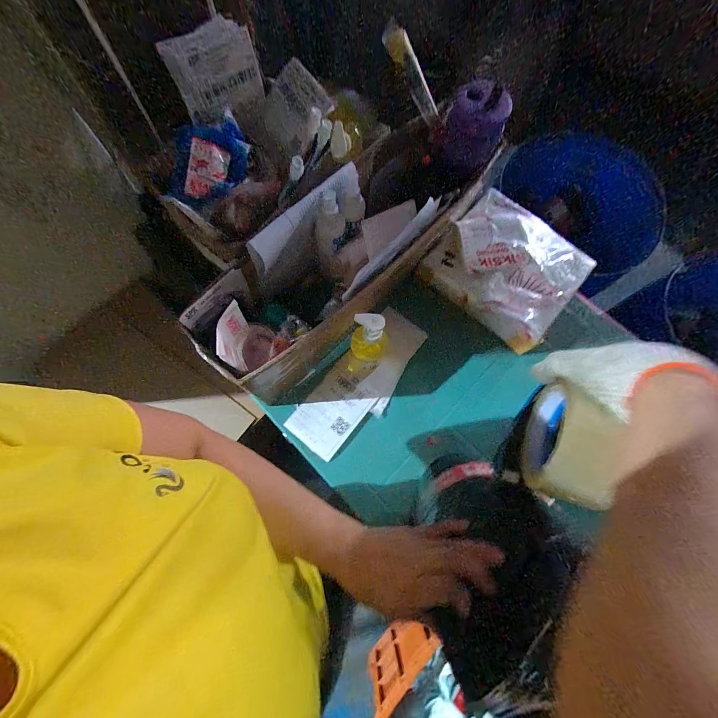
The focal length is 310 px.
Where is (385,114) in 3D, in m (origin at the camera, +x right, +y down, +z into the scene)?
(0.047, -0.436, 0.553)

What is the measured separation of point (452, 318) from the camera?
1.908 feet

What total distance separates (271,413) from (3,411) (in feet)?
1.260

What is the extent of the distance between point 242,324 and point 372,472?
31.5 cm

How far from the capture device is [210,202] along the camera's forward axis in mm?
449

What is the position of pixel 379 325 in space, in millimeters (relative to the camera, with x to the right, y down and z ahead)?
(29, -48, 448)

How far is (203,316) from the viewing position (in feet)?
1.366

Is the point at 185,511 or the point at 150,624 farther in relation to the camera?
the point at 185,511

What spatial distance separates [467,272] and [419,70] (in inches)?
12.98

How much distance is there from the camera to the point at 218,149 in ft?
1.382

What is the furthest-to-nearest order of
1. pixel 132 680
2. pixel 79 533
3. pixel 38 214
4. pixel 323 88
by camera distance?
1. pixel 38 214
2. pixel 323 88
3. pixel 79 533
4. pixel 132 680

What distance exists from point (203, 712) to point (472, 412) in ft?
1.653

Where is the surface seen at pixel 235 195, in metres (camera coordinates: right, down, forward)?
(-0.178, -0.237, 0.449)

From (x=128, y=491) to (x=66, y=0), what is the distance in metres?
0.499

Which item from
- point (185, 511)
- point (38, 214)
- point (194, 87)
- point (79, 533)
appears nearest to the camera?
point (79, 533)

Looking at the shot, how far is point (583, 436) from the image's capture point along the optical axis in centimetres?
24.4

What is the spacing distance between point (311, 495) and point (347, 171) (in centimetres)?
44.7

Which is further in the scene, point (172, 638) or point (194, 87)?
point (194, 87)

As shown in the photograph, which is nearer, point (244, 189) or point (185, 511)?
point (185, 511)

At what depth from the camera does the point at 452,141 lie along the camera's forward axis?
0.512 meters

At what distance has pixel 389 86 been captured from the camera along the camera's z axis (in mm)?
510

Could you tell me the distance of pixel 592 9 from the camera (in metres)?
0.379

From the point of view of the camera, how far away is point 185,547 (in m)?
0.182
